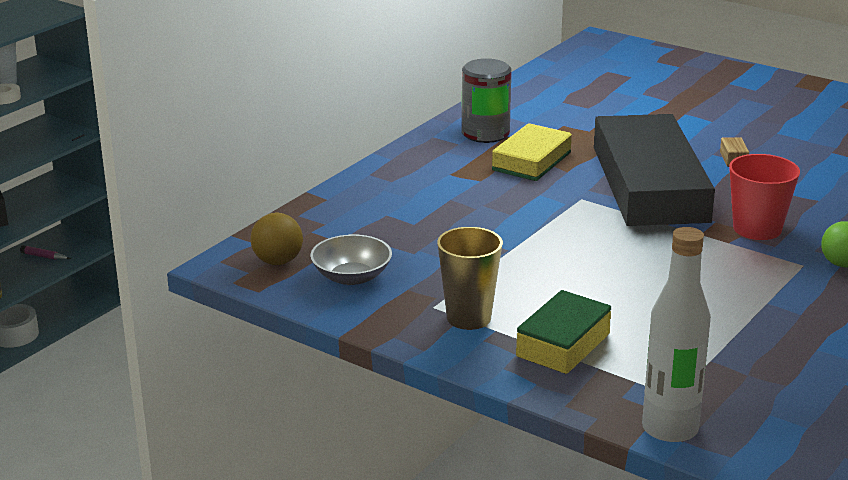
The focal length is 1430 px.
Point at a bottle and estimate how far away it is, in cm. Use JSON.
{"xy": [678, 345], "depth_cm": 144.1}
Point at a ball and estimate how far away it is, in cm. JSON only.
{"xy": [276, 238], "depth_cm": 179.2}
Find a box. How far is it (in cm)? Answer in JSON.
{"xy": [653, 170], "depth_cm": 195.3}
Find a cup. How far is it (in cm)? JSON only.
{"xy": [469, 275], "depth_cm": 164.8}
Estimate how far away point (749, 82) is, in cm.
236.5
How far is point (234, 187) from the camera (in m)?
1.986
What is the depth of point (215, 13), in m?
1.856
